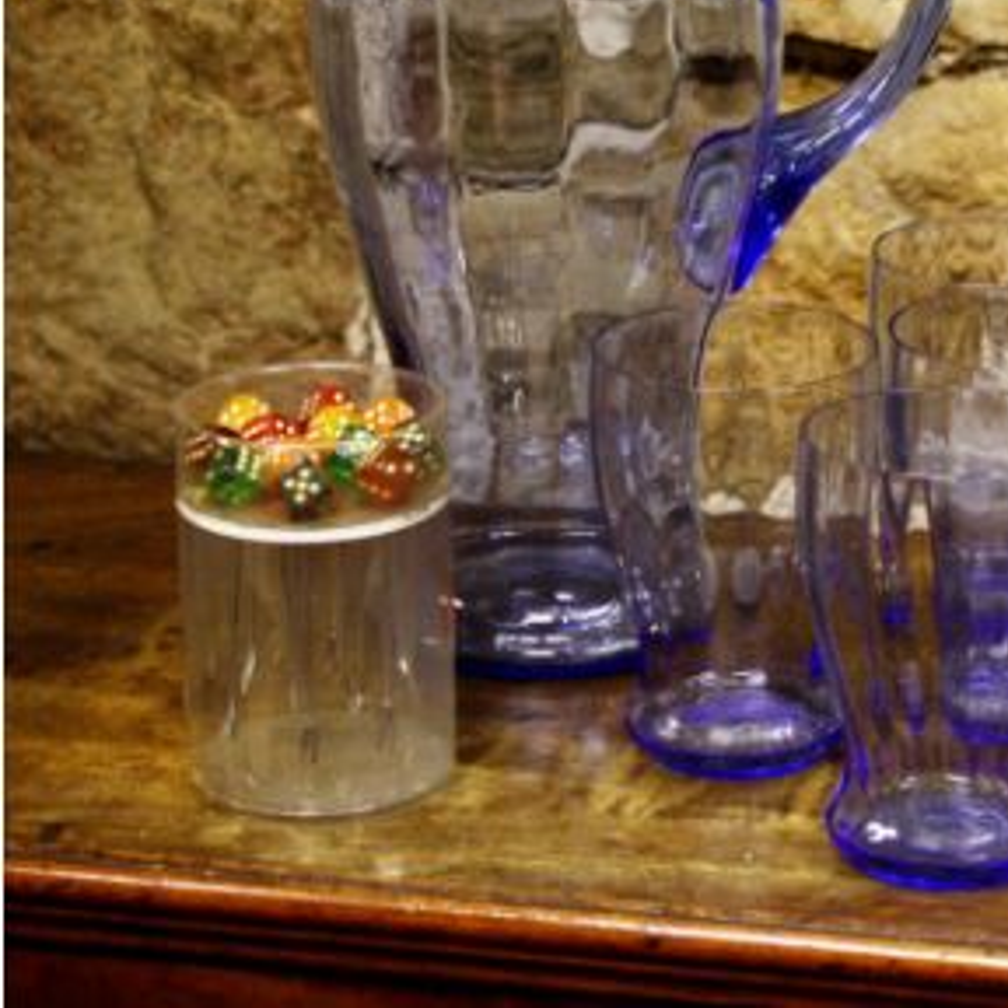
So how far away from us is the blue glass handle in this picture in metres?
The estimated depth of the blue glass handle from the camera is 1.29 m.
